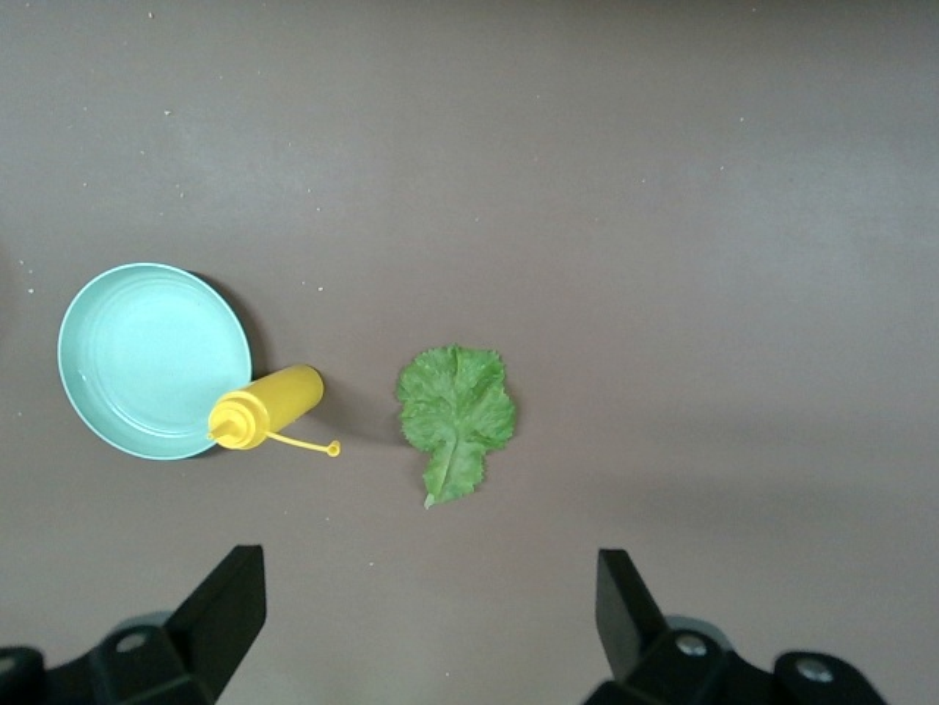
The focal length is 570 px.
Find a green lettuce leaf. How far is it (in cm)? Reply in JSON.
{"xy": [458, 410], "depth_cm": 56.3}
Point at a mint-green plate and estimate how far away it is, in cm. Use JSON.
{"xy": [151, 344], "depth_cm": 57.8}
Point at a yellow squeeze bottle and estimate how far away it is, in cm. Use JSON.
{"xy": [250, 417], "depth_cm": 43.3}
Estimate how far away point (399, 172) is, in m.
0.543
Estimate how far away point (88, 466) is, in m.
0.609
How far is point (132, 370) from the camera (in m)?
0.583
